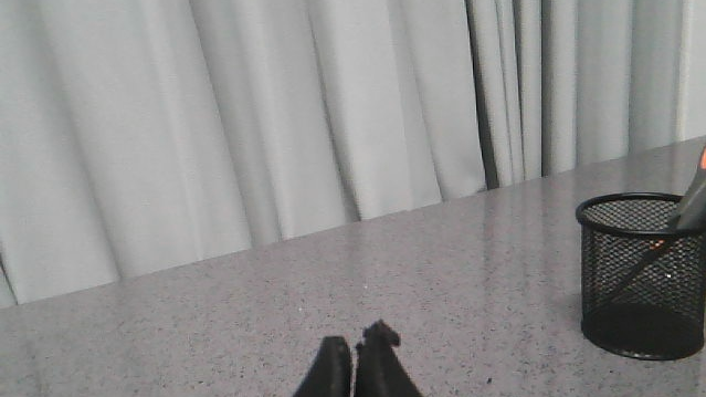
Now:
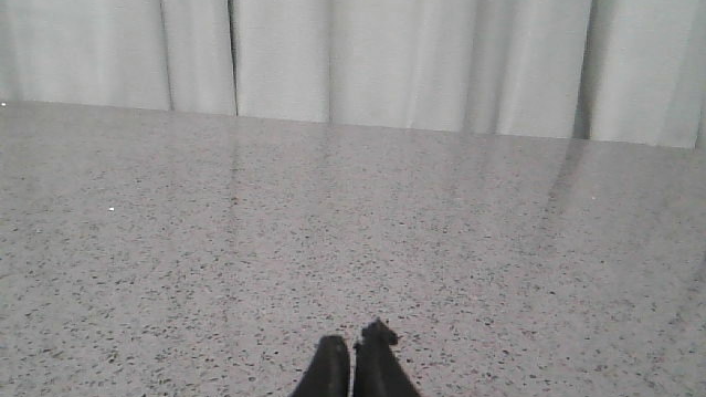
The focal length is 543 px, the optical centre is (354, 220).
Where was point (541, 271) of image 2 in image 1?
hidden
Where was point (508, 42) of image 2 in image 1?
[265, 159]
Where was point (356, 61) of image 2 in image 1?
[128, 211]
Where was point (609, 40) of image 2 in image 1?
[347, 136]
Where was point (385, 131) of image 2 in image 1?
[176, 268]
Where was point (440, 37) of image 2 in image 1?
[201, 172]
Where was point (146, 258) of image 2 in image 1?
out of view
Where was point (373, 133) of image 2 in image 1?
[165, 274]
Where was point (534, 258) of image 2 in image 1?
hidden
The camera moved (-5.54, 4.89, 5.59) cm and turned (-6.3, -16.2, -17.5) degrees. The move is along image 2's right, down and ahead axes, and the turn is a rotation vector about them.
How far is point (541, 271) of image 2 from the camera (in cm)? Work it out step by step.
In image 1: hidden, so can't triangulate
Depth by eye ≈ 34.7 cm
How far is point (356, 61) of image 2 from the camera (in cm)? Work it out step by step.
In image 1: (128, 211)
Lens distortion: small
With the camera's turn undone = (128, 211) rotated by (6.3, 16.2, 17.5) degrees = (310, 113)
Shift in y = 113 − 61 = 52 px
Pixels from centre = 113 − 220 = -107 px
Depth = (focal length × move down − pixels from centre × move ahead) / shift = (543 × 4.89 − (-107) × 5.59) / 52 = (2655.27 − (-598.13)) / 52 = 3253.4 / 52 = 62.6 cm
